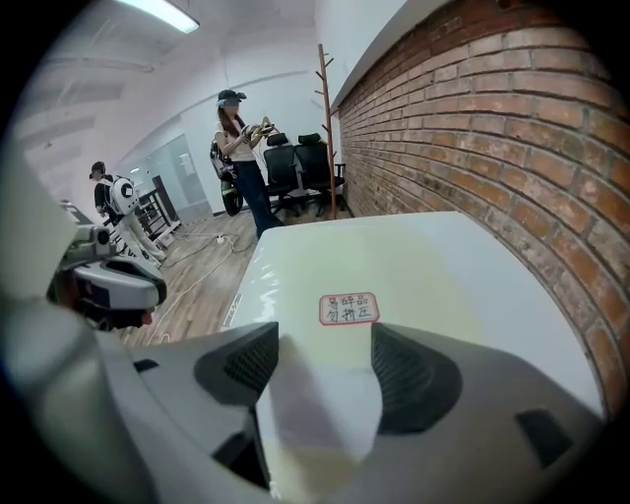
[request] Can you tell me whether the coat stand seen at column 328, row 120 or the folder seen at column 364, row 261 is closer to the camera? Use a full sentence.
[reply] For the coat stand seen at column 328, row 120 versus the folder seen at column 364, row 261, closer to the camera is the folder.
[request] which one is more distant pixel column 216, row 302 or pixel column 423, row 229
Use a full sentence.
[reply] Seen from the camera, of pixel column 216, row 302 and pixel column 423, row 229 the further one is pixel column 216, row 302.
[request] What's the straight distance from pixel column 216, row 302 over to the folder seen at column 364, row 261? Use a full sentence.
[reply] The estimated distance from the folder seen at column 364, row 261 to pixel column 216, row 302 is 1.311 meters.
